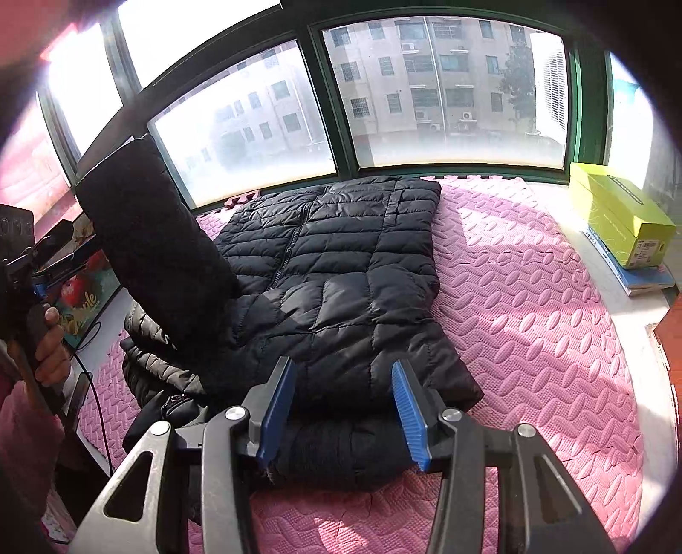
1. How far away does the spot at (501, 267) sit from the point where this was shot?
10.6 inches
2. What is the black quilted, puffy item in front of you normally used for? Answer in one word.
Warmth
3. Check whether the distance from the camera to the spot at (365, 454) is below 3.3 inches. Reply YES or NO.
NO
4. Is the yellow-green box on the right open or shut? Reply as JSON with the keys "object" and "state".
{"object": "yellow-green box", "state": "shut"}
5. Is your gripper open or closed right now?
It is open
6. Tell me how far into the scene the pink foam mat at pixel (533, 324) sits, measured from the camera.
8.3 inches
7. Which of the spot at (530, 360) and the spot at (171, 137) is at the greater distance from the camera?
the spot at (171, 137)
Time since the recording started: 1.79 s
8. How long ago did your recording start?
1.79 s ago
